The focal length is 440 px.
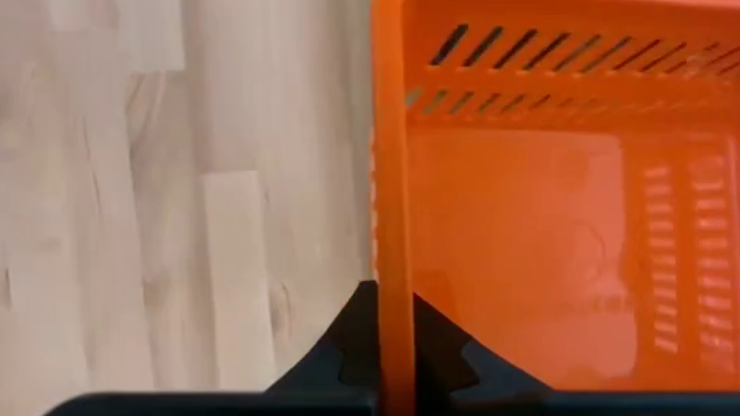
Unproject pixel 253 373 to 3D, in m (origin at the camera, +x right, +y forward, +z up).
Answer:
(-0.090, 0.333, -0.128)

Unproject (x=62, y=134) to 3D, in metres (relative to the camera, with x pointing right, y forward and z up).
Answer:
(-0.225, 0.310, 0.054)

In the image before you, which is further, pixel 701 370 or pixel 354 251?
pixel 354 251

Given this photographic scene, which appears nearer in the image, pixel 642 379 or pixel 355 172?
pixel 642 379

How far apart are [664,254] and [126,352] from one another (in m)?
0.341

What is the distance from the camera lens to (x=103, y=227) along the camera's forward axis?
12.34 inches

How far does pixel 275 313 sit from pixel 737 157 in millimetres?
288

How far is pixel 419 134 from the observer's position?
0.562ft

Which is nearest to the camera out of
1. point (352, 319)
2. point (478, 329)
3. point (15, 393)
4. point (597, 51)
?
point (352, 319)

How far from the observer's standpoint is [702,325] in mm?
193

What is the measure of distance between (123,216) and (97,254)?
0.111ft

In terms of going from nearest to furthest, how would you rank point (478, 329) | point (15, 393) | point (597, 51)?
point (597, 51)
point (478, 329)
point (15, 393)

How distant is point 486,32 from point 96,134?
30.8cm

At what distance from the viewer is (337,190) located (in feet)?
1.141

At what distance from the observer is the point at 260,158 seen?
1.105 ft

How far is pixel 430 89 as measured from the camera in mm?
139

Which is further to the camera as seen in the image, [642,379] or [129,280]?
[129,280]

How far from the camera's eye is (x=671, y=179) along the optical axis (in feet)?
0.631

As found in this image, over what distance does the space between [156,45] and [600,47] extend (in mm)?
310

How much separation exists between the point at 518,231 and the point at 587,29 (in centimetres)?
8.7

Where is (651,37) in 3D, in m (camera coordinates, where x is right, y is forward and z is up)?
(0.070, 0.115, 0.043)

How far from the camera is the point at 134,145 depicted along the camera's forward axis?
1.047ft

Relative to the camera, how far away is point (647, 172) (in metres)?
0.190
